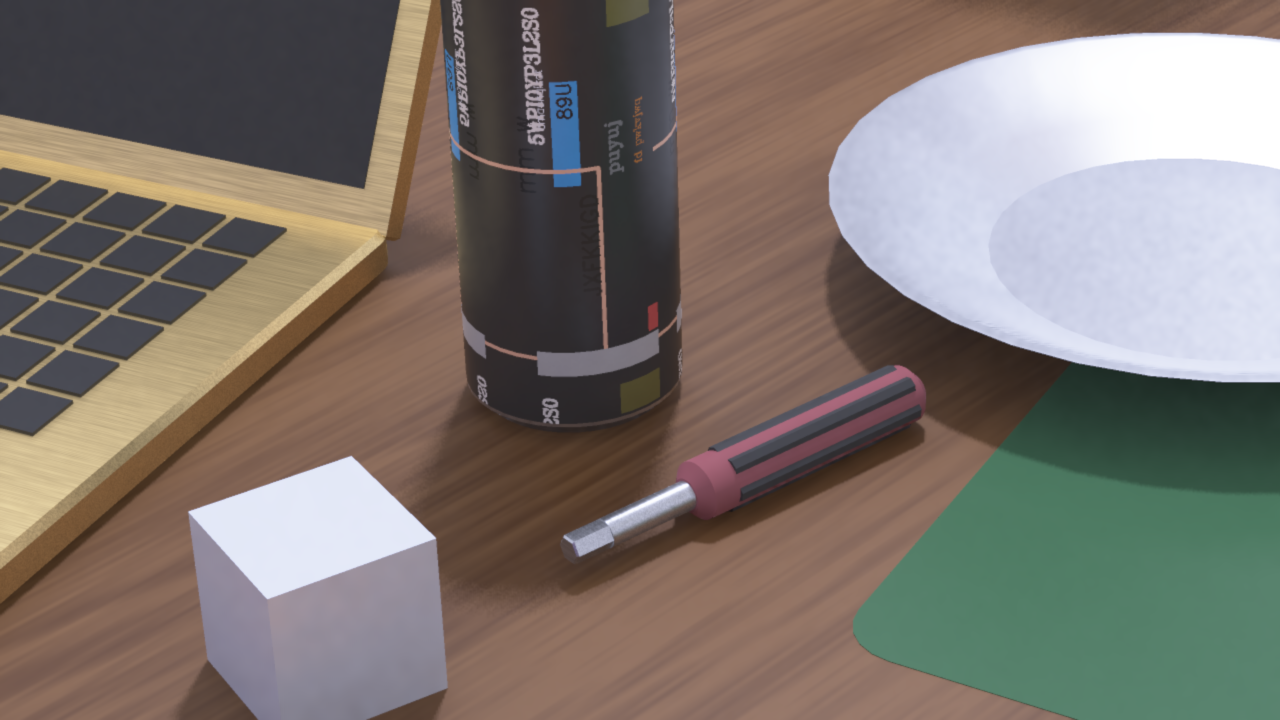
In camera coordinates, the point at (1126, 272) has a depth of 0.732 m.
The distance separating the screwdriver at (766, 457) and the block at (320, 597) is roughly 0.124 m.
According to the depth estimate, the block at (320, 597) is 0.566 m from the camera.
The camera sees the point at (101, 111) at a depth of 0.782 m.
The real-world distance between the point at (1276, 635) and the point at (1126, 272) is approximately 0.154 m.
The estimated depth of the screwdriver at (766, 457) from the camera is 0.645 m.
